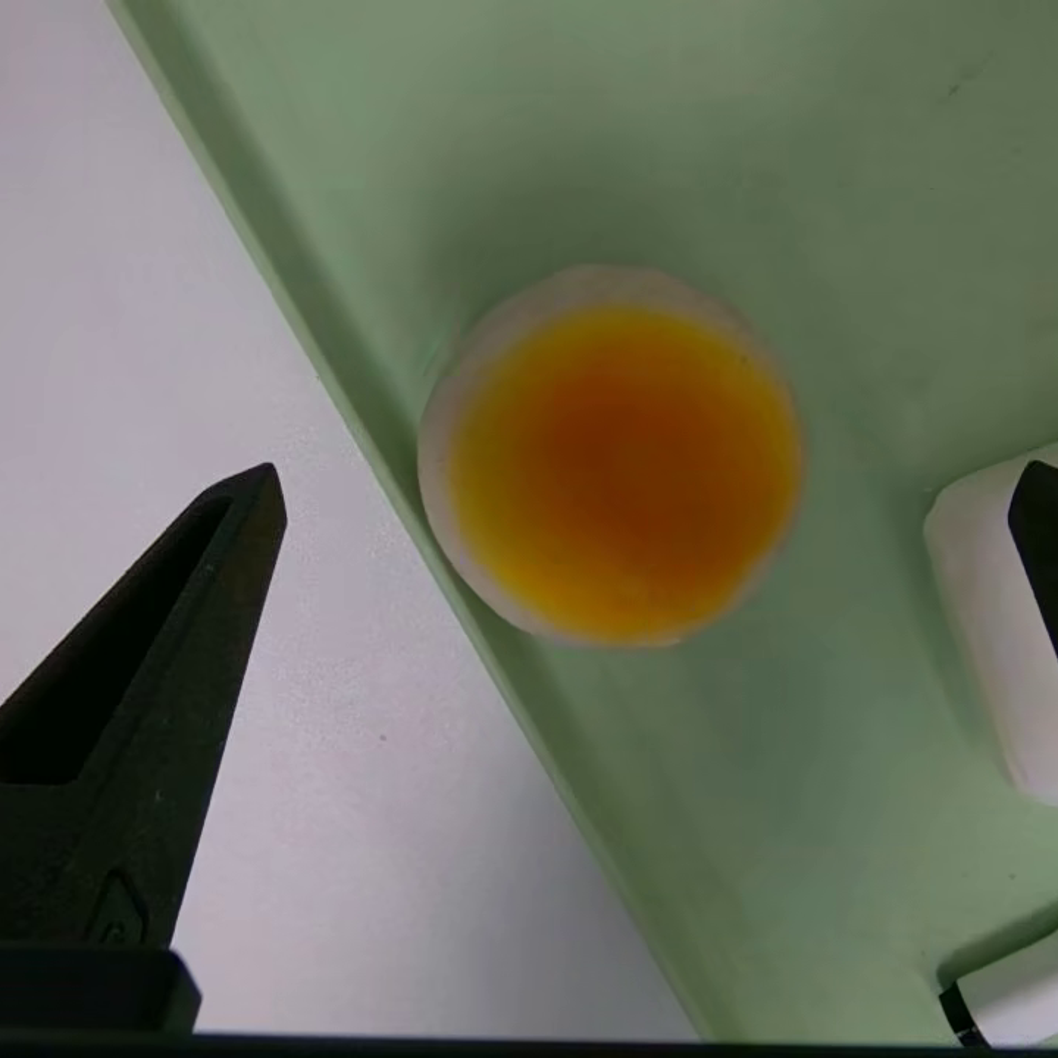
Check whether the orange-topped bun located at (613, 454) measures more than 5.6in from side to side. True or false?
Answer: false
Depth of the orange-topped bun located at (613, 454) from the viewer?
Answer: 14.9cm
